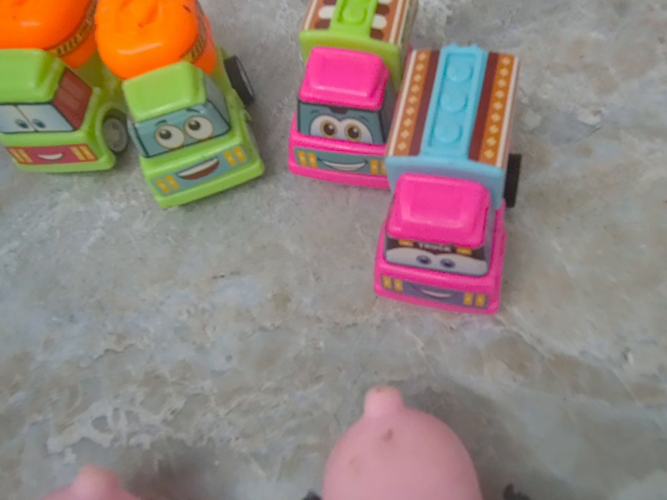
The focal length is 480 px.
- How far away does the surface at (261,182) sit from the point where this was shot? Roughly is fine. Answer in a sentence.
- In this image, the depth of the surface at (261,182) is roughly 14cm.
- From the camera, how far is the surface at (458,49)? Roughly is fine. Answer in a sentence.
- The depth of the surface at (458,49) is 10cm.
- From where this photo was taken, how far away is the surface at (427,128)? Roughly is fine. Answer in a sentence.
- The surface at (427,128) is at a depth of 10cm.
- Say which is nearer to the lens: the surface at (148,196) or the surface at (582,252). Answer in a sentence.
- Of the two, the surface at (148,196) and the surface at (582,252), the one nearest the camera is the surface at (582,252).
- i need the depth for the surface at (665,424)
Roughly is fine. Answer in a sentence.
- From the lens, the surface at (665,424) is about 9cm away.
